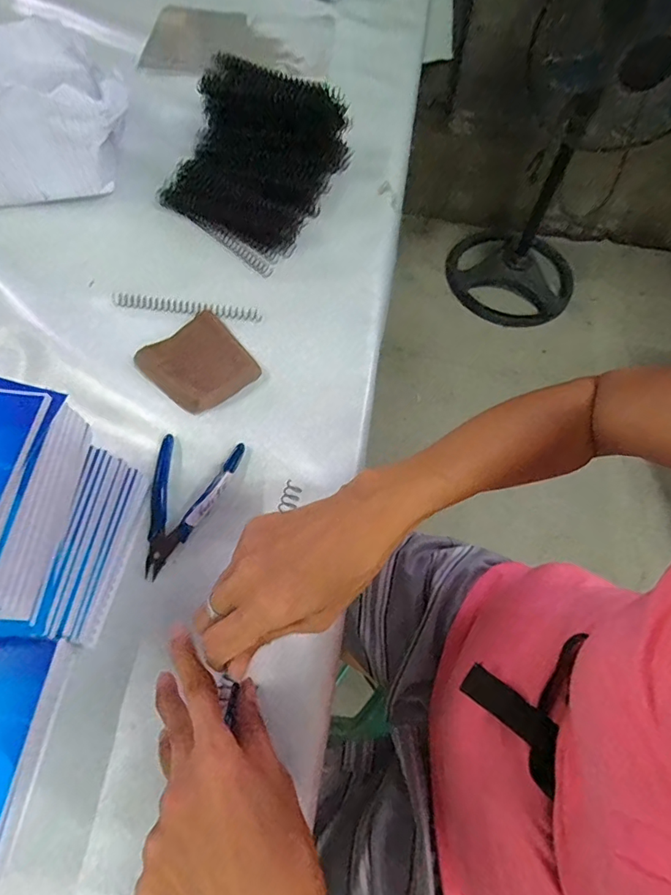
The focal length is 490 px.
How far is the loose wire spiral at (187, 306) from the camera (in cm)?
49.2
